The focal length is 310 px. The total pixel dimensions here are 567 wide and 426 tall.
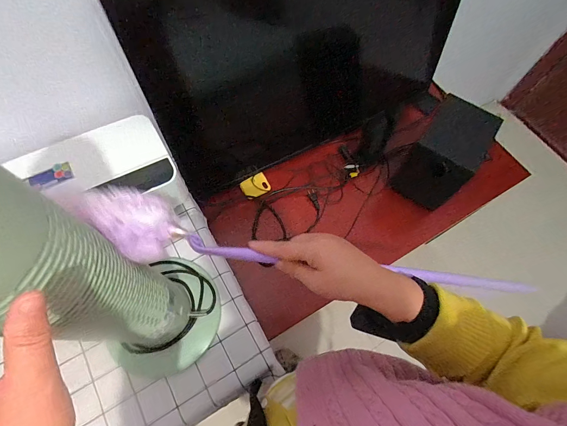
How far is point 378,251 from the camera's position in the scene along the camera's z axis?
3.303ft

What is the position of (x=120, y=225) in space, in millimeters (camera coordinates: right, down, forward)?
(-177, 14, 338)

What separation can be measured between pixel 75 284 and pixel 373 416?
0.904 feet

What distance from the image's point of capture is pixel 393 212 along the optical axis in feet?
3.20

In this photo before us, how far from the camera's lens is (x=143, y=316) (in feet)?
1.35

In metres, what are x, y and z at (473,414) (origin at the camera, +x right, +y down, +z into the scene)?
(0.148, 0.156, 0.241)

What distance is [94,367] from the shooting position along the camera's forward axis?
23.23 inches

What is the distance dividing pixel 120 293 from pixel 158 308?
11.7 centimetres

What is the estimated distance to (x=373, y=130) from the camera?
35.89 inches

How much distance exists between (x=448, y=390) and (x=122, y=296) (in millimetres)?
342

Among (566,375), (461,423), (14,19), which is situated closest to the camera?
(461,423)

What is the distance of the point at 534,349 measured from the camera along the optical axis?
314mm

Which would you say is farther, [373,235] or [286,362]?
[286,362]

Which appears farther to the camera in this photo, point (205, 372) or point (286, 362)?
point (286, 362)

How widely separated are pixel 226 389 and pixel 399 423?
43.2cm

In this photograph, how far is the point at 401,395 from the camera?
27.6 cm

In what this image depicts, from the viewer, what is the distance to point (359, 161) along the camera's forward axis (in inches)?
38.40

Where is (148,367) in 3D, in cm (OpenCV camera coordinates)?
(-25.8, 29.4, 59.3)

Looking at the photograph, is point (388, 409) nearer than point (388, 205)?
Yes

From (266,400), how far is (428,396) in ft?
0.82

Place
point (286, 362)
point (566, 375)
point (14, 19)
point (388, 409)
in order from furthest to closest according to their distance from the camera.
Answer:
1. point (286, 362)
2. point (14, 19)
3. point (566, 375)
4. point (388, 409)

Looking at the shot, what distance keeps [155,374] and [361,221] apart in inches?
27.13

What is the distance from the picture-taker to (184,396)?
0.58 metres
